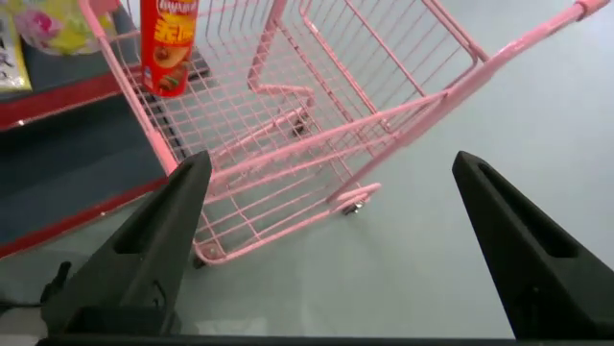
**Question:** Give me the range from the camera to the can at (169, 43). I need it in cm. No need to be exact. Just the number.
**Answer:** 41

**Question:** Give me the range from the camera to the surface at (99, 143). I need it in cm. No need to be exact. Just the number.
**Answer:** 93

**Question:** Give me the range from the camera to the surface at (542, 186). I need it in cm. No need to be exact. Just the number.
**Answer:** 141

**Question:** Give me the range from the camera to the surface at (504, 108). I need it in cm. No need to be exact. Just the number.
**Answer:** 153

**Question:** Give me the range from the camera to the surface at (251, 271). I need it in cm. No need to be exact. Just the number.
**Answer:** 101

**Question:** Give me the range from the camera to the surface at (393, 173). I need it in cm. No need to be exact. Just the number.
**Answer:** 126

